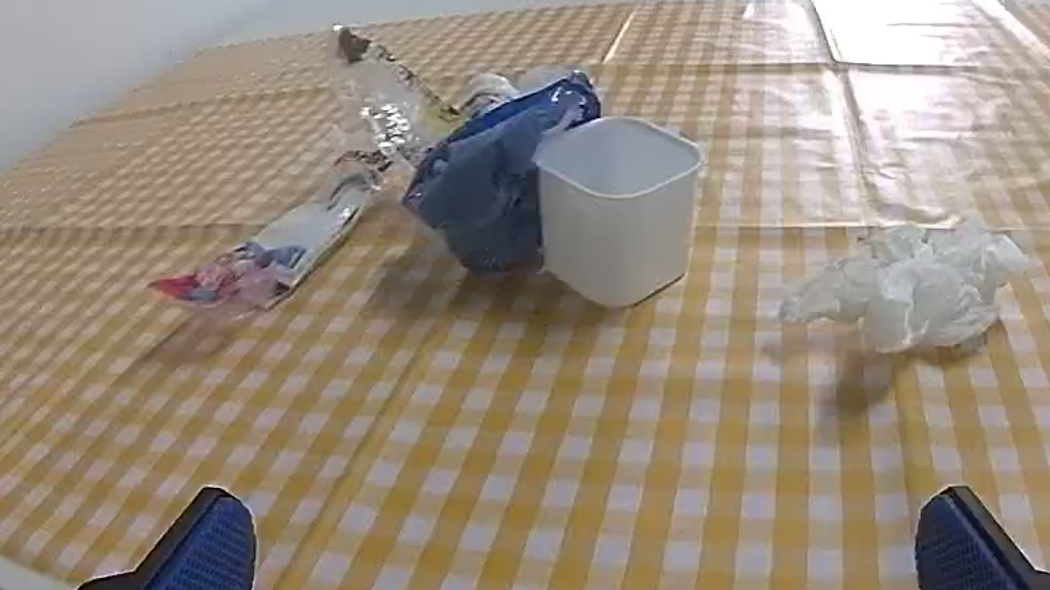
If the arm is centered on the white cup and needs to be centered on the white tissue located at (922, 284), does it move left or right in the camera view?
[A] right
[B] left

A

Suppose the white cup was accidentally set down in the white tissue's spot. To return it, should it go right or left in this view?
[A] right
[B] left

B

